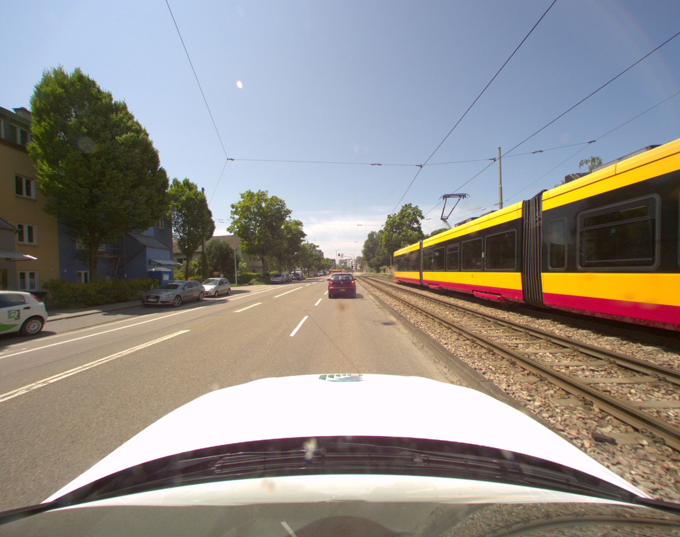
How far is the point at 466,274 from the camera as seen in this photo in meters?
11.7

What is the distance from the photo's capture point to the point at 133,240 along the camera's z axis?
2129 centimetres

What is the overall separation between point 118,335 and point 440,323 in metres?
8.87

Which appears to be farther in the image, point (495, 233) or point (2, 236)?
point (2, 236)

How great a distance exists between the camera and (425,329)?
6720 millimetres

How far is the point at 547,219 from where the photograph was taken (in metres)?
7.06

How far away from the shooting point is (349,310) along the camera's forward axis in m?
10.8

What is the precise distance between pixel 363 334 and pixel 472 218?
27.8 feet

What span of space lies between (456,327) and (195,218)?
87.3 ft

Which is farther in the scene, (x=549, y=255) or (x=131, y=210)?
(x=131, y=210)

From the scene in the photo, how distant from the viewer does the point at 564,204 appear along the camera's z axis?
258 inches

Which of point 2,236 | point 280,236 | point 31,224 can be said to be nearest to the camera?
point 2,236

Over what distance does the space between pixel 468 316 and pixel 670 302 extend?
15.0 feet

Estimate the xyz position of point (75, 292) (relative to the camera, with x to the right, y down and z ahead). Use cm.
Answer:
(-1386, 125, 1401)

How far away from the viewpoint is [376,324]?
793 centimetres

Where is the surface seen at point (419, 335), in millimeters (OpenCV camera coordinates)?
(1745, 1451, 5935)

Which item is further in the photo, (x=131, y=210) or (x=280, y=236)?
(x=280, y=236)

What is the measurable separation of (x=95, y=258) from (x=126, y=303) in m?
3.47

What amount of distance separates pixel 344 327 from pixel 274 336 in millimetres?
1924

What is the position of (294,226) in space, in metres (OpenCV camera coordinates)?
(-9.20, -8.43, 54.90)

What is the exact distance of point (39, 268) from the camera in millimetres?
16019

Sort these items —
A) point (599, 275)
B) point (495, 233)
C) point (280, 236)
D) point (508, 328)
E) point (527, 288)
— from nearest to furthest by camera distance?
point (599, 275)
point (508, 328)
point (527, 288)
point (495, 233)
point (280, 236)

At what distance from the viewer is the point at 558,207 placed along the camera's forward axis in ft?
22.1
